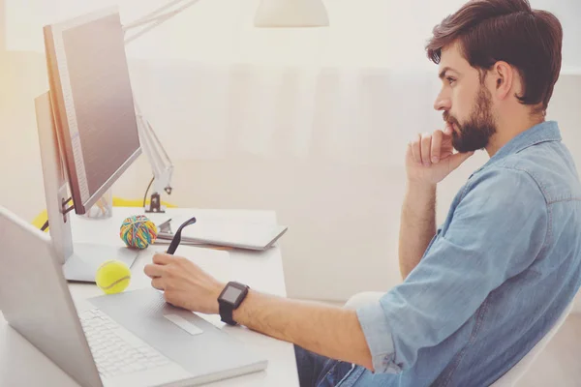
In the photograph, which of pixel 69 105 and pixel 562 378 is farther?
pixel 562 378

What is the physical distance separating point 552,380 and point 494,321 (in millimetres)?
1589

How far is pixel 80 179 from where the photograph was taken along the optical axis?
4.10 feet

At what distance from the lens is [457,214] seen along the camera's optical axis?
3.55ft

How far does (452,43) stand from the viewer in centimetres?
133

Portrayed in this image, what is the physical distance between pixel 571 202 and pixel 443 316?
268 mm

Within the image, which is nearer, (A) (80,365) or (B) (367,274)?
(A) (80,365)

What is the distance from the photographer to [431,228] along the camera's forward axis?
1.68 meters

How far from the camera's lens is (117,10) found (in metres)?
1.60

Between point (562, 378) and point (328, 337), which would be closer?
point (328, 337)

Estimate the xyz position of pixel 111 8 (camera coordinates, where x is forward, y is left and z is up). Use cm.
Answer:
(155, 38, 40)

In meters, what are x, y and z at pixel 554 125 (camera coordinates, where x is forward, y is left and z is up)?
(1.22, -0.44, 0.11)

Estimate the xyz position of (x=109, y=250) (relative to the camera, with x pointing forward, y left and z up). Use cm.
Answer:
(149, 37, -12)

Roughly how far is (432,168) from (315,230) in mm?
1257

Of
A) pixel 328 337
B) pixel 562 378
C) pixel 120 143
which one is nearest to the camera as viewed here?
pixel 328 337

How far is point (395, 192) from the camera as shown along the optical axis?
281 cm

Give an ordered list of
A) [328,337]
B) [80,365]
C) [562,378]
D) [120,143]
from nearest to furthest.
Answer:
[80,365] → [328,337] → [120,143] → [562,378]

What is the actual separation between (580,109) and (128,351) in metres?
2.24

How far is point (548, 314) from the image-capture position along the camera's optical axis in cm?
109

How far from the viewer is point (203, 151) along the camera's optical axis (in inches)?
106

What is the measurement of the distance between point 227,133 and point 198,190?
0.88 ft

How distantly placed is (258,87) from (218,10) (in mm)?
306

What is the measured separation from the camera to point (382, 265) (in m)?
2.87
